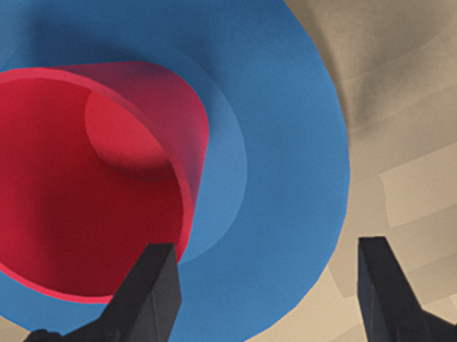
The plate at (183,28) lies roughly 4.5 in from the fingertips.
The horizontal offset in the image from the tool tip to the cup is 3.6 in left.
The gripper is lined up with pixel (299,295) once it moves 0.5 in right and 2.2 in down.
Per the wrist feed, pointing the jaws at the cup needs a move up.
